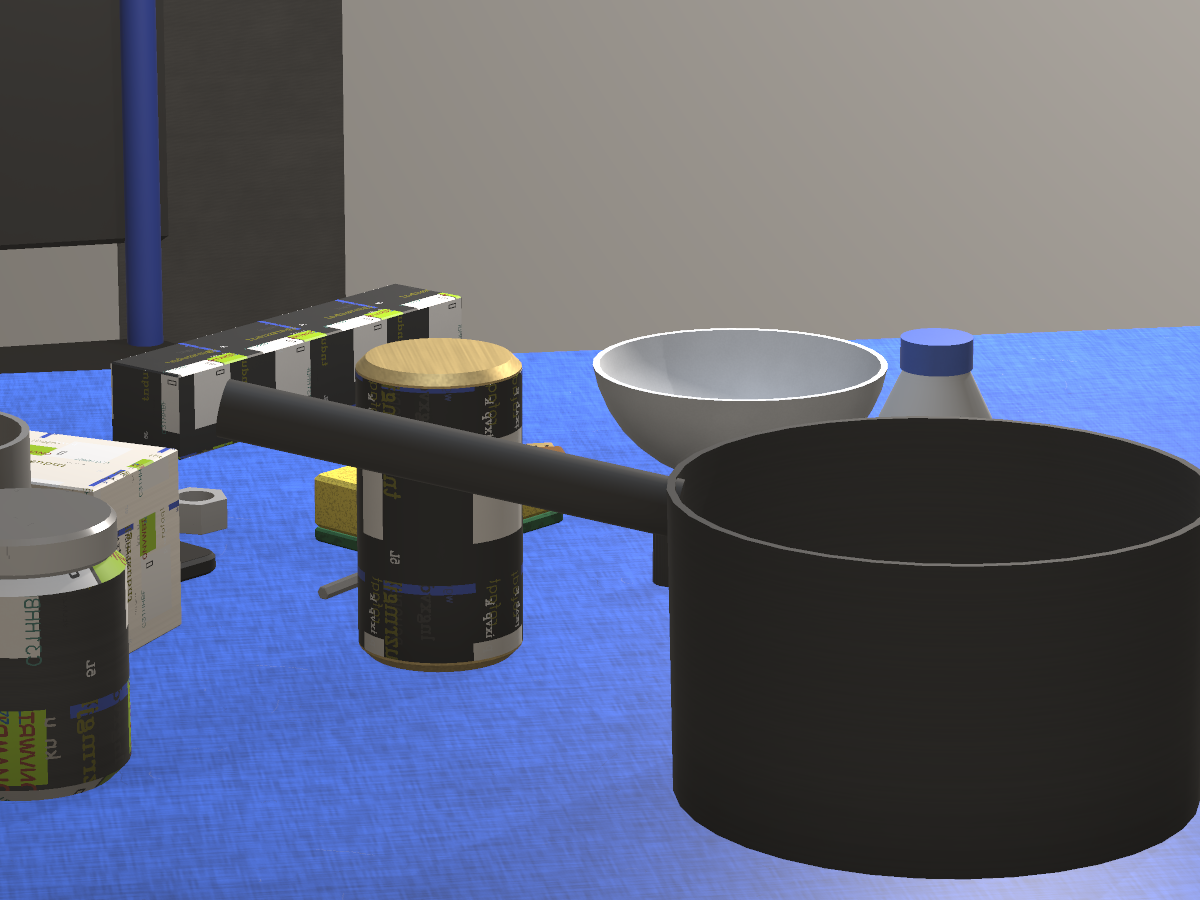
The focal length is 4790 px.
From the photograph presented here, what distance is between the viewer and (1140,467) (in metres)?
1.794

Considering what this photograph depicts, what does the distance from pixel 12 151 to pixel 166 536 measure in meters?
1.763

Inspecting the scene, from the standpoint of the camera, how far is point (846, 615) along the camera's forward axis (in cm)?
165.5

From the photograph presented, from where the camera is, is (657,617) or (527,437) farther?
(527,437)

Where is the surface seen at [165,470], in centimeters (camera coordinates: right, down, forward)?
(-17.5, 0.8, 193.0)

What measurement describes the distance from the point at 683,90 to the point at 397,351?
9.780 feet

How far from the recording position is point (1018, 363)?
2.378 m

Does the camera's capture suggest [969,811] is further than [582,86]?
No

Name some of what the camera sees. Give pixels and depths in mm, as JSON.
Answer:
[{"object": "can", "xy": [433, 535], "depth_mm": 1880}, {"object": "pot", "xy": [877, 655], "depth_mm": 1655}]

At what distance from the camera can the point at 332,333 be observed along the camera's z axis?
2.271 m

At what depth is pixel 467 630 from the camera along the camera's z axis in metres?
1.892

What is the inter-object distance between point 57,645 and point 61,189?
1.974 meters

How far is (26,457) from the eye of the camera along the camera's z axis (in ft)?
5.979

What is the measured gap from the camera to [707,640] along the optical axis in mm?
1702

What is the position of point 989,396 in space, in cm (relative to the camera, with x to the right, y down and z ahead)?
(18.8, -2.6, 231.6)

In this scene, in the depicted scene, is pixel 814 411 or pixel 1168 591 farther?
pixel 814 411

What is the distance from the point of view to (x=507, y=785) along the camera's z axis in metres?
1.769

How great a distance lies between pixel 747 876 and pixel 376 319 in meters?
0.673
